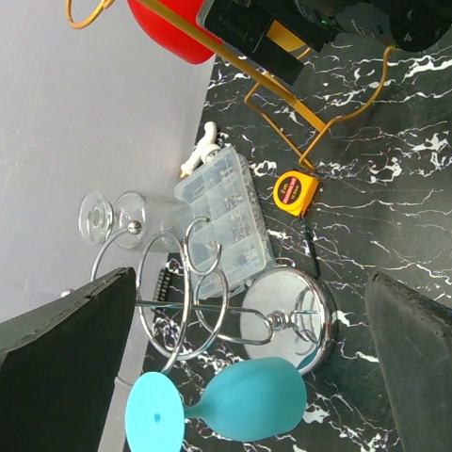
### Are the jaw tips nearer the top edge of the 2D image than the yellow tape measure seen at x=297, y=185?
No.

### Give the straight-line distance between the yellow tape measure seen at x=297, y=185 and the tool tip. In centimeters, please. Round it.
That's about 42 cm.

